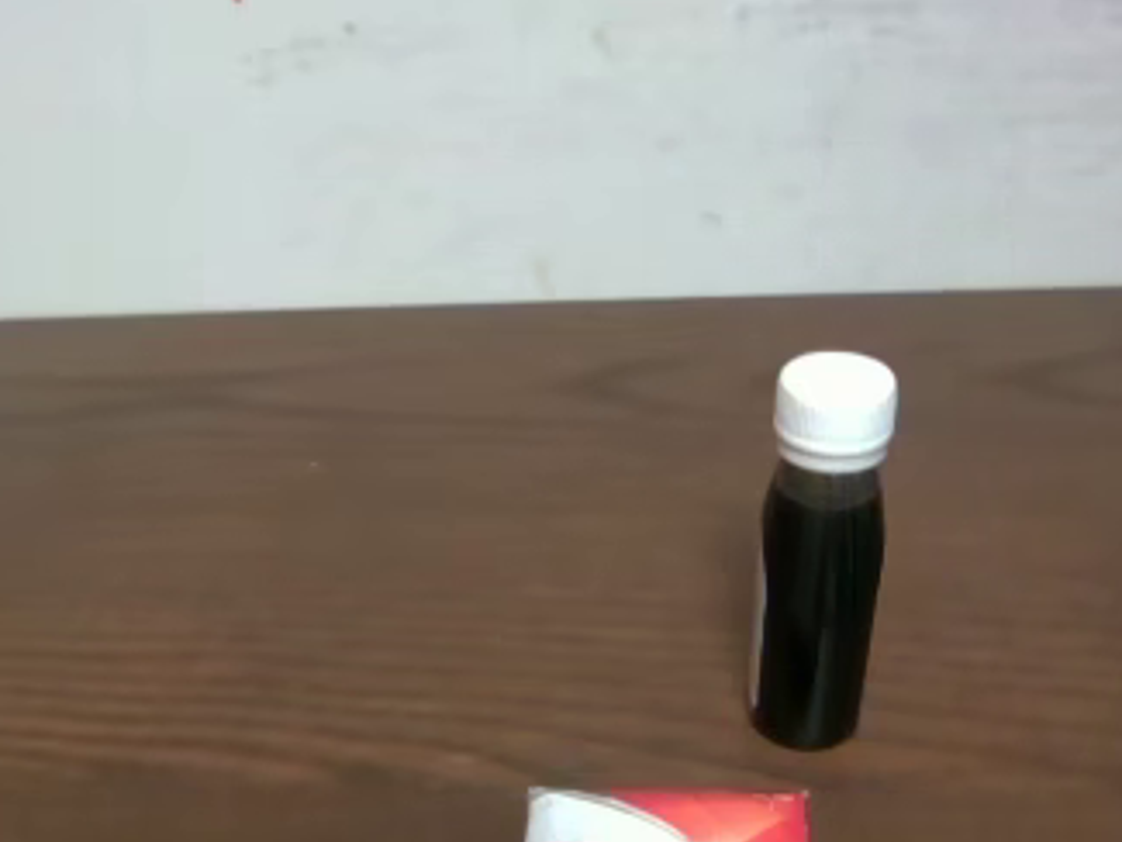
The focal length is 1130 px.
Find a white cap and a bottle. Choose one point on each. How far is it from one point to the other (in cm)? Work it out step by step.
White cap: at (833, 388), depth ≈ 27.4 cm
Bottle: at (819, 512), depth ≈ 28.9 cm
Difference across the image ≈ 3.0 cm
Depth difference = 28.9 − 27.4 = 1.5 cm
Total distance = √(difference across the image² + depth difference²) = √(3.0² + 1.5²) = 3.4 cm
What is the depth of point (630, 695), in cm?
35.3
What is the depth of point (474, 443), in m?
0.485
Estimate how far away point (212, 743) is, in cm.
34.8
